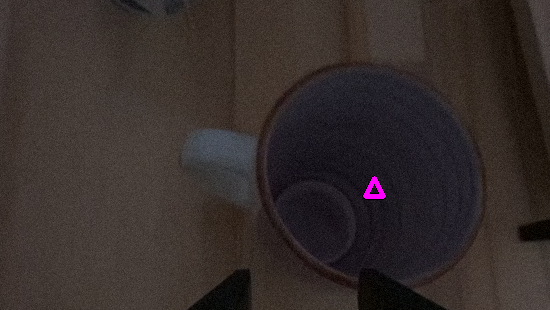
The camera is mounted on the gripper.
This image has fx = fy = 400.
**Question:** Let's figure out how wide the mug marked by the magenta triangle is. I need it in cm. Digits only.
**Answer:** 8.3

